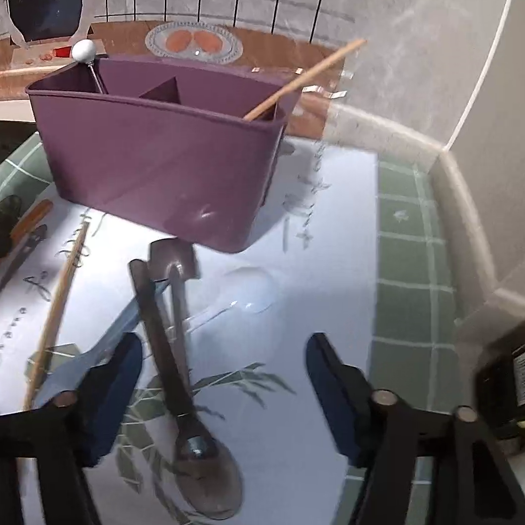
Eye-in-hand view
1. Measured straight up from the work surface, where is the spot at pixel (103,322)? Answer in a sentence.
Measured up from the work surface, the spot at pixel (103,322) is at 0.000 meters.
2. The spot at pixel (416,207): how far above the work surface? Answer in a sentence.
Measured up from the work surface, the spot at pixel (416,207) is at 0.019 meters.
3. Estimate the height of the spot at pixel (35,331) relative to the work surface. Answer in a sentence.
Relative to the work surface, the height of the spot at pixel (35,331) is 0.000 meters.
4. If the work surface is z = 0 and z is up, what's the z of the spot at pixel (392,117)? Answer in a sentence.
Relative to the work surface, the height of the spot at pixel (392,117) is 0.059 meters.
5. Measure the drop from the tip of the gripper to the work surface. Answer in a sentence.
To bring its tips level with the work surface, the hand must descend 0.054 meters.
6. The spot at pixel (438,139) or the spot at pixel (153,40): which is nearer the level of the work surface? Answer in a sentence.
Of the spot at pixel (438,139) and the spot at pixel (153,40), the spot at pixel (438,139) is lower.
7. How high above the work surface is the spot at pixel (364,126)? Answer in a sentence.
Relative to the work surface, the height of the spot at pixel (364,126) is 0.040 meters.
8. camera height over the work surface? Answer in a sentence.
The camera is 0.180 meters above the work surface.
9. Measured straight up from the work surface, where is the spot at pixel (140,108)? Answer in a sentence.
The spot at pixel (140,108) is 0.102 meters above the work surface.
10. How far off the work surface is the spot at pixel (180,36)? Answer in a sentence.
Relative to the work surface, the height of the spot at pixel (180,36) is 0.096 meters.
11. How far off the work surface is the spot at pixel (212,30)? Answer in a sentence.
Measured up from the work surface, the spot at pixel (212,30) is at 0.107 meters.
